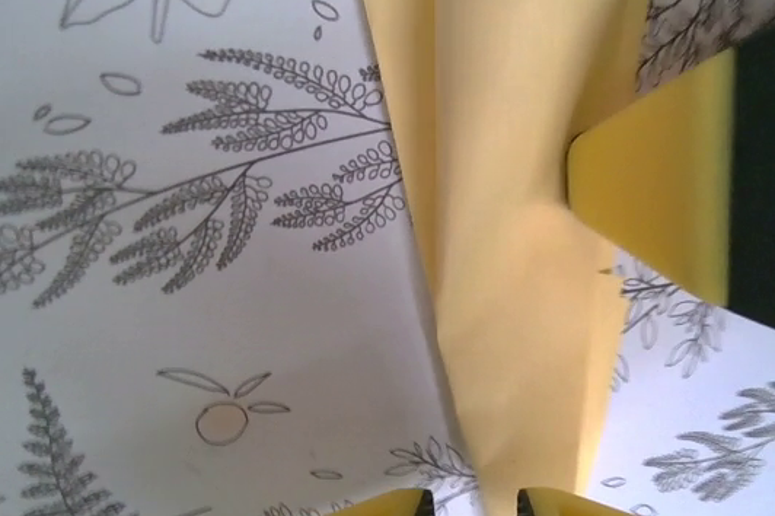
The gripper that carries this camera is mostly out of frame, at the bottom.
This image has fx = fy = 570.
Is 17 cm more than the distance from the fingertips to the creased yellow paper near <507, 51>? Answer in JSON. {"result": true}
